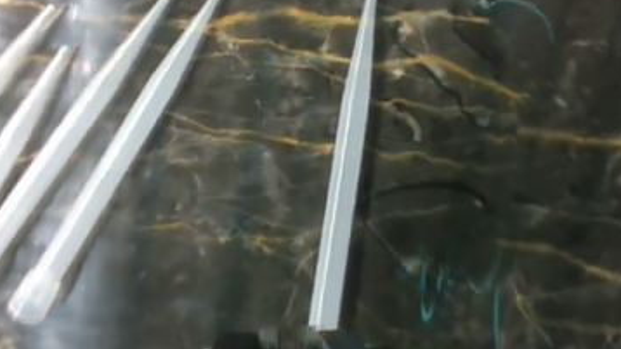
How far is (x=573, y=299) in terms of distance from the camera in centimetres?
28.5

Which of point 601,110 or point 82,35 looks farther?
point 82,35

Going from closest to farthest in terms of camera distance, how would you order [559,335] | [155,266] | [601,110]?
[601,110] → [559,335] → [155,266]

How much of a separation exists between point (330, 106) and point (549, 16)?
81mm

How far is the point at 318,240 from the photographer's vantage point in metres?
0.30

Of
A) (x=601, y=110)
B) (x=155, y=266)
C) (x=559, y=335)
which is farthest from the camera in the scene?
(x=155, y=266)

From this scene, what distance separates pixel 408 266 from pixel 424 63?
0.07 meters

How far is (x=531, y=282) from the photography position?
11.28 inches

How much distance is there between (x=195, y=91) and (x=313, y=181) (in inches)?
2.19

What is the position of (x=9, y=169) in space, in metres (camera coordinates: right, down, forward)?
(-0.120, -0.002, 0.311)

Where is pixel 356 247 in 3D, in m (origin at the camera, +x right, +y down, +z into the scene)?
(0.017, 0.027, 0.295)

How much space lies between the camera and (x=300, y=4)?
0.28m

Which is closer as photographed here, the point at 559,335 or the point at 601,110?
the point at 601,110

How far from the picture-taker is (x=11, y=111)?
0.31 meters

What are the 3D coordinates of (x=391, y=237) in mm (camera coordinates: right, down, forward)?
(30, 23, 292)

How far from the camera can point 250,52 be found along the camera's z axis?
0.28 m

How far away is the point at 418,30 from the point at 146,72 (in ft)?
0.34

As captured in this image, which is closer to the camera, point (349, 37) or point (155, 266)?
point (349, 37)

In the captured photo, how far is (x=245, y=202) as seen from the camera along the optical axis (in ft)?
0.98

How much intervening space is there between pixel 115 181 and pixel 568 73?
17.2 centimetres

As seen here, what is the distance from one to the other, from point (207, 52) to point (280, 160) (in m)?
0.05

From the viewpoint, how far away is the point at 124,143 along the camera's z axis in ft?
0.98

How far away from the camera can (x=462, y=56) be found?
10.71 inches
